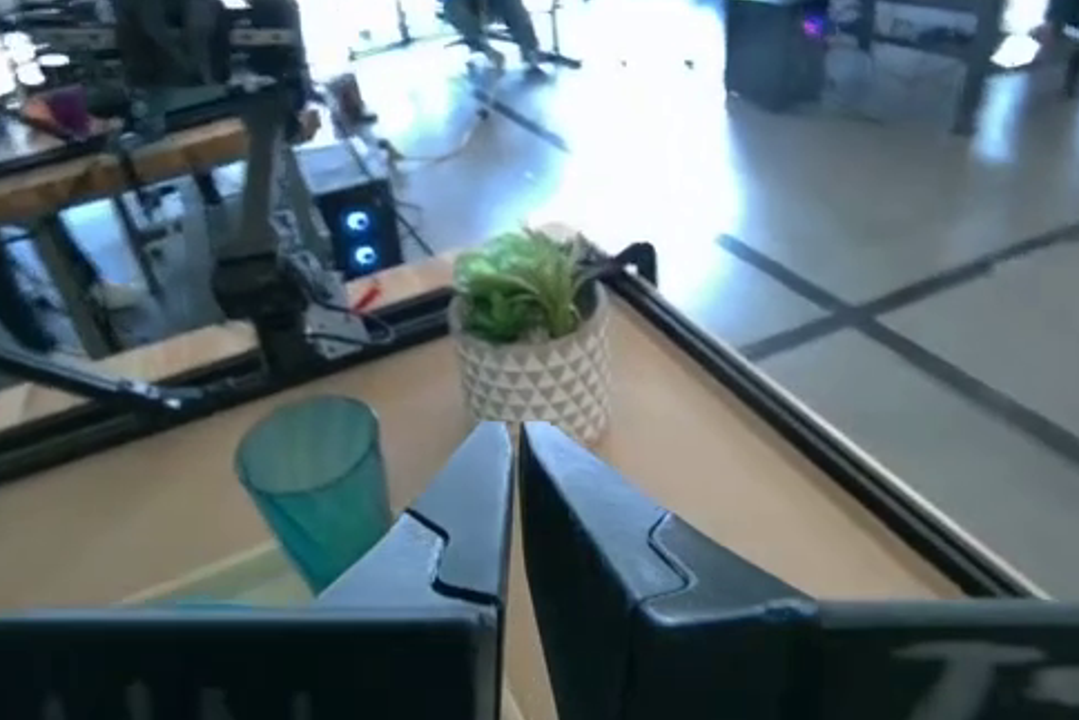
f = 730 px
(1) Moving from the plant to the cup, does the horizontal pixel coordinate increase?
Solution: No.
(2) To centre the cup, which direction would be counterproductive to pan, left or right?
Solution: Right.
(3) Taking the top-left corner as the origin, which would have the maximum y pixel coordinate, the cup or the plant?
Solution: The cup.
